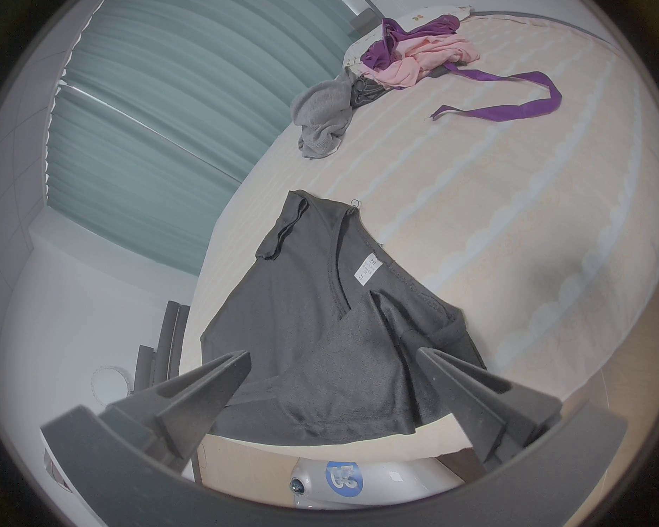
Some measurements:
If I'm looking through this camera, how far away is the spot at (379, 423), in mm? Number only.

113

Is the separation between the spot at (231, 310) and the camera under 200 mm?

no

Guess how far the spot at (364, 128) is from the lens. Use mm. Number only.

316

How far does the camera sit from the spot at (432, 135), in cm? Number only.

19.1

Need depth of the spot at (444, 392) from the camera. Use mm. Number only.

62

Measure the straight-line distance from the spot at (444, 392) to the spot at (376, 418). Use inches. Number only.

3.4

